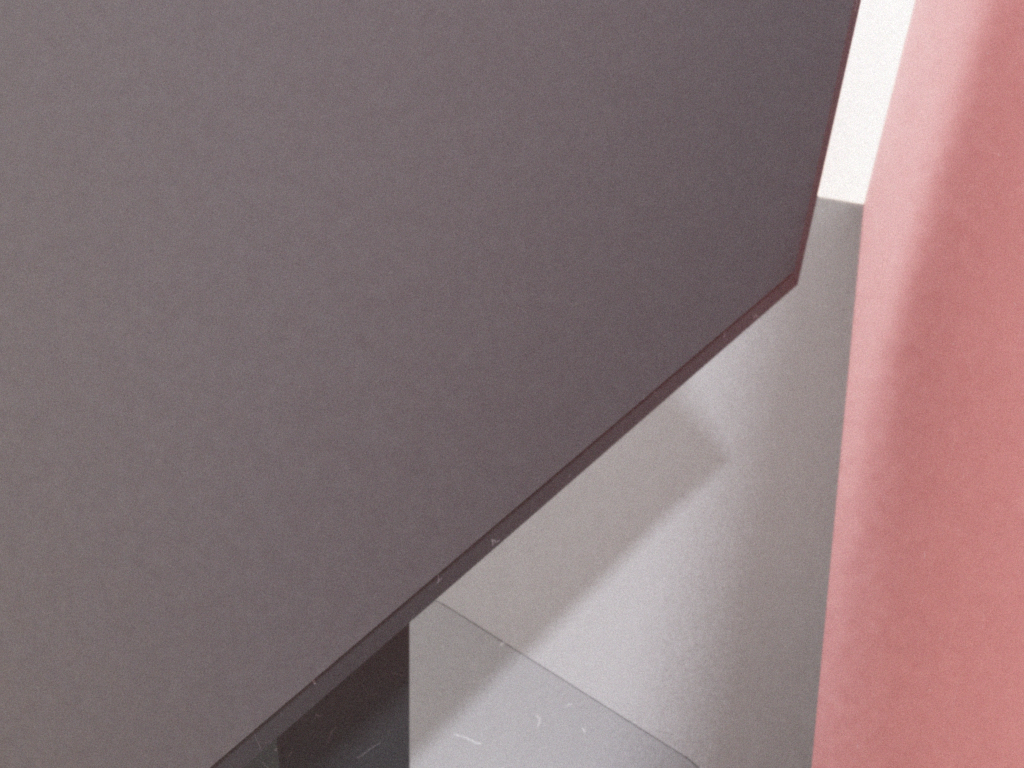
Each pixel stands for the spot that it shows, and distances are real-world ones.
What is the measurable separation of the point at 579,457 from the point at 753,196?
114 millimetres

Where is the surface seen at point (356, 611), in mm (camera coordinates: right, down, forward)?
(-41, 60, 318)

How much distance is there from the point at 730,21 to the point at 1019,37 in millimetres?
80

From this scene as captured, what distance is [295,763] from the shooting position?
34.5 centimetres

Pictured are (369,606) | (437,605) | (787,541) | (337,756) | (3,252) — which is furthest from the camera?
(787,541)

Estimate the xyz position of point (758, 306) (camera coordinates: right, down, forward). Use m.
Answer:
(0.098, -0.031, 0.477)

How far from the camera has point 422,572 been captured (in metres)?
0.339

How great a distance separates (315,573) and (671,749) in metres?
0.209

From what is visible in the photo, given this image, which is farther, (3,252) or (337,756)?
(337,756)

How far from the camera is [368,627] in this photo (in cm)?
32.6

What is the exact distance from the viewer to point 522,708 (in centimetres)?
46.0

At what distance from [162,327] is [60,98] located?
0.162ft

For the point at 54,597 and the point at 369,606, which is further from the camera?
the point at 369,606

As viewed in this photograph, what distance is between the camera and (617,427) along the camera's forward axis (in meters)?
0.411

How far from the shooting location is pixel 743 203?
16.53 inches

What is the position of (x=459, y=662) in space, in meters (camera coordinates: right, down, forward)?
(-0.021, 0.110, 0.477)

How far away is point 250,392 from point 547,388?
12.6cm

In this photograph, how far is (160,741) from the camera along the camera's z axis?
10.65 inches

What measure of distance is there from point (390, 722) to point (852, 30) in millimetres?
293

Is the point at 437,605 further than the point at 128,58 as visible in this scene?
Yes

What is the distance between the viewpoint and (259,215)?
22.8 centimetres

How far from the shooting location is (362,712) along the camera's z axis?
0.366 m

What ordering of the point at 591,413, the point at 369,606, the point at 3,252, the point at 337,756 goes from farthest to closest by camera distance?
the point at 591,413, the point at 337,756, the point at 369,606, the point at 3,252
